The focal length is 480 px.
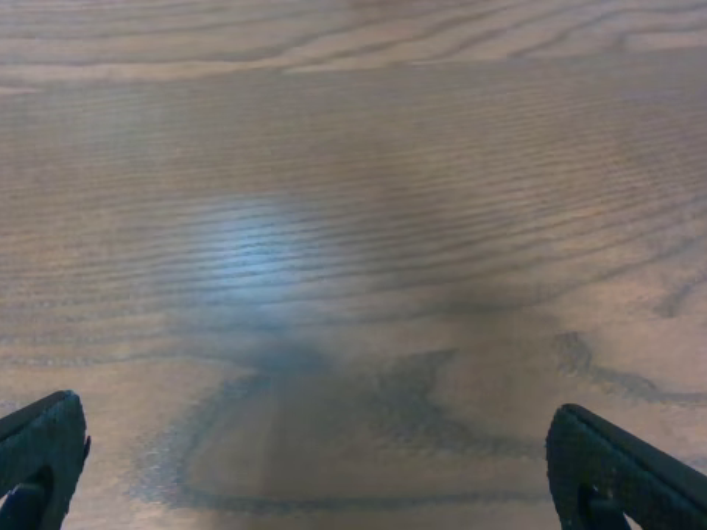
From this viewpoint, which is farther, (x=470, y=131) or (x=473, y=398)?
(x=470, y=131)

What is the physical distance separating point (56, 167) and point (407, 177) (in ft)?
0.59

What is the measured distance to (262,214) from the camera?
23.0cm

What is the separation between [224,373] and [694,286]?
0.716 ft

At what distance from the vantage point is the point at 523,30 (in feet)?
1.07

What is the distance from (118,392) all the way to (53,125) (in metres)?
0.16

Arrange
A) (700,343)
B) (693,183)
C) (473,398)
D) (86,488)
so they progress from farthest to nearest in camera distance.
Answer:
(693,183)
(700,343)
(473,398)
(86,488)

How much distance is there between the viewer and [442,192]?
248mm

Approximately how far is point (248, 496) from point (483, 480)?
0.09 meters

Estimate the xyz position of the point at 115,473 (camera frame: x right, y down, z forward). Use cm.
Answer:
(-8.6, 7.6, 16.6)

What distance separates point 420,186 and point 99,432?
7.18 inches

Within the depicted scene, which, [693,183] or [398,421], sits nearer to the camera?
[398,421]

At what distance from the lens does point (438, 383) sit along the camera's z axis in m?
0.20

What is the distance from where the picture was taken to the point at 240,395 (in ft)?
0.61

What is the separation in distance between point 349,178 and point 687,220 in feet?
0.57

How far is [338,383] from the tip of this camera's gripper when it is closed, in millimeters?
99

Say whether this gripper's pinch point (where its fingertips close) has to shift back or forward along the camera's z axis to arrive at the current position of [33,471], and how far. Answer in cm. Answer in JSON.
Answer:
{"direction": "back", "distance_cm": 1.9}

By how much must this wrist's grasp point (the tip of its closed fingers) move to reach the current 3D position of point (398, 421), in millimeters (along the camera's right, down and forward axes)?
(25, 27, 93)

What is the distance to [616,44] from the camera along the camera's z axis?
1.071ft

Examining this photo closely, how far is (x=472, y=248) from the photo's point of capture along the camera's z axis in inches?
9.16

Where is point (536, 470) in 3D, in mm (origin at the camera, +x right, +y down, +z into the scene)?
(68, 77, 185)

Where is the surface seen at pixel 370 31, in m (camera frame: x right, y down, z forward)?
(0.010, -0.151, 0.309)

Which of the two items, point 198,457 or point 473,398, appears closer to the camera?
point 198,457

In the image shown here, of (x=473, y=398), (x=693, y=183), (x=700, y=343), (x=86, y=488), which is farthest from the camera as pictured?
(x=693, y=183)

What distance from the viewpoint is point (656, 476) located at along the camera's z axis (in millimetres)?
71

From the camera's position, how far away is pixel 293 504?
0.553 ft

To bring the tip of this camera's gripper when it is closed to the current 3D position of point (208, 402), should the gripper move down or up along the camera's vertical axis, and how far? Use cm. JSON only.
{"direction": "down", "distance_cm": 1.9}
